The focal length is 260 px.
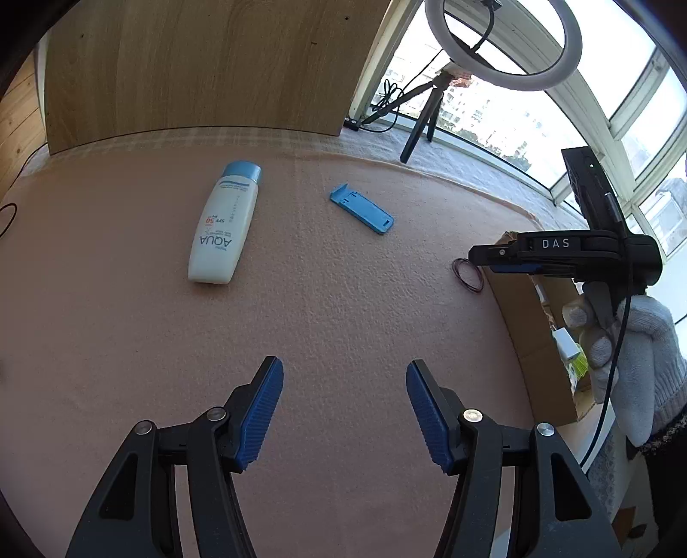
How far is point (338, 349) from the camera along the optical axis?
20.9 centimetres

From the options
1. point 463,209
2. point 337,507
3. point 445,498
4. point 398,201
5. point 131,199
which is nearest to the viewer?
point 337,507

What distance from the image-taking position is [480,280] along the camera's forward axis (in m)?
0.32

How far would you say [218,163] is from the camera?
0.27m

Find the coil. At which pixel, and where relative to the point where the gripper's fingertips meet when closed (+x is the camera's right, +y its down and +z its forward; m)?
(468, 274), offset (0.158, -0.058, 0.182)

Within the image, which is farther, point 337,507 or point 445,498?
point 445,498

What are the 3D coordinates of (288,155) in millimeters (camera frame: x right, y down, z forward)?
(-75, -181, 310)

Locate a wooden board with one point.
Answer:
(193, 73)

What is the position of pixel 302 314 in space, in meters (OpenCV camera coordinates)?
(-0.035, 0.018, 0.213)

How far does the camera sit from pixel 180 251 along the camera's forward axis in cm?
20.2

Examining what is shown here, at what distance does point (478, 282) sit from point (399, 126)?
399 mm

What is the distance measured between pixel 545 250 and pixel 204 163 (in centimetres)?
35.7

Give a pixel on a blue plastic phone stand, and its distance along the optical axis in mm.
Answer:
(361, 208), 295 mm

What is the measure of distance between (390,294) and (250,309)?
0.430ft

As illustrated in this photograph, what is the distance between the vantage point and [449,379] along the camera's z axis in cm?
22.8

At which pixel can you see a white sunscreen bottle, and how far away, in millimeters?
(224, 222), 201 millimeters

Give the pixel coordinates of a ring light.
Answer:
[502,43]

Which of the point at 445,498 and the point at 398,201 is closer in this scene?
the point at 445,498

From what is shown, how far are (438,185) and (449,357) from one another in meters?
0.30

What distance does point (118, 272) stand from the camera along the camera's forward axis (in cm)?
16.9

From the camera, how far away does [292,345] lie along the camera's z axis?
198 mm

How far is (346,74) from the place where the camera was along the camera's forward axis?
29.6 cm
